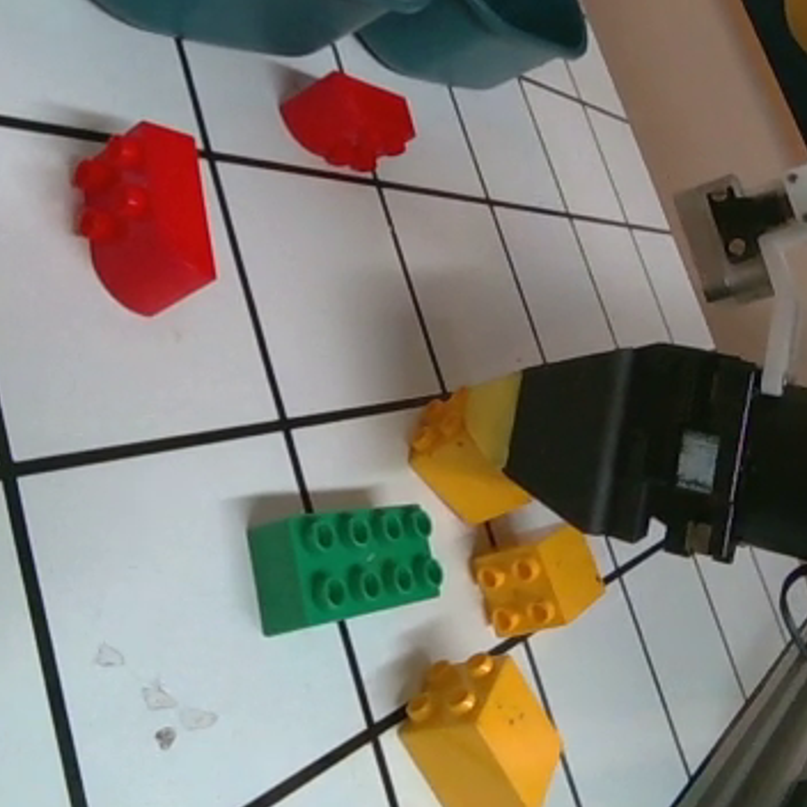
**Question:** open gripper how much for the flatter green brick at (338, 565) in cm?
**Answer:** 3.1

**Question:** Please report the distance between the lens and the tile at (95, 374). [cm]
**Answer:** 25.2

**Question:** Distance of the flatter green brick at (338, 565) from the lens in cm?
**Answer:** 27.2

